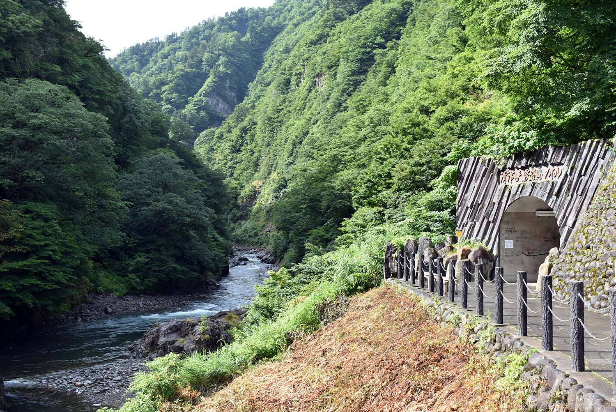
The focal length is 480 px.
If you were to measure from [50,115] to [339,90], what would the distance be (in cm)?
5317

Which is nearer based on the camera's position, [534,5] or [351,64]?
[534,5]

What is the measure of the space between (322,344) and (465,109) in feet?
61.6

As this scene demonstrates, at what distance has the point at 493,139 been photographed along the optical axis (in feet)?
48.5

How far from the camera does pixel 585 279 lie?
8.88 metres

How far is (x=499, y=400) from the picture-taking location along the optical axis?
5.52 meters

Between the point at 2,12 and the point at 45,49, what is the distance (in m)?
4.72

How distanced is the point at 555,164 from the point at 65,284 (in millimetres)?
21918

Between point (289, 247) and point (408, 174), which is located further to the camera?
point (289, 247)

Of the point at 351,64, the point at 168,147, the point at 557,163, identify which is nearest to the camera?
the point at 557,163

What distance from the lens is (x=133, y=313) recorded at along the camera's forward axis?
26609 mm

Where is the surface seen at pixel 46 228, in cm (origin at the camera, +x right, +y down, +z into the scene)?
(-1221, 104, 2223)

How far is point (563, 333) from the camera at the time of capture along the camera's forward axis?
6.48 metres

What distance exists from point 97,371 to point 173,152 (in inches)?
1430

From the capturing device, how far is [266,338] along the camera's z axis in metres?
11.3

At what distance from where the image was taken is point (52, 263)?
74.6ft

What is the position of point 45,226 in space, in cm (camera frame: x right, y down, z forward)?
(-1231, 94, 2234)

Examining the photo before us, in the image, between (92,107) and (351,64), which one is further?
(351,64)

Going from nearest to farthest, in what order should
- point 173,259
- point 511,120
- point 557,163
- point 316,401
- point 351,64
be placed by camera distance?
point 316,401
point 557,163
point 511,120
point 173,259
point 351,64

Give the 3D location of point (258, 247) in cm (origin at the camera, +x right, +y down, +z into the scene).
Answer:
(-655, 554, 6353)

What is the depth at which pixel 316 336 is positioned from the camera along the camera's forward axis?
35.5 feet

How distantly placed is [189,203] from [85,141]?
38.6 ft

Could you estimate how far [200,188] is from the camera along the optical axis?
50.8 m
